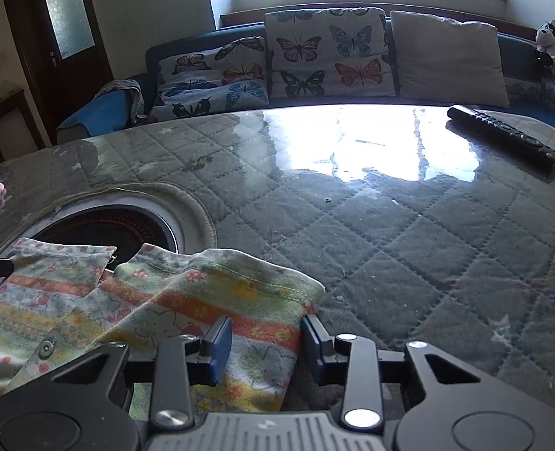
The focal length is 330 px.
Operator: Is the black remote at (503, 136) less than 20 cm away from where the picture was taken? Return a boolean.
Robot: False
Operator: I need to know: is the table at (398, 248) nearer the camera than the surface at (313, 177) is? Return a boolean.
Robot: True
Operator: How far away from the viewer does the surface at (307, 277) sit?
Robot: ~18.7 cm
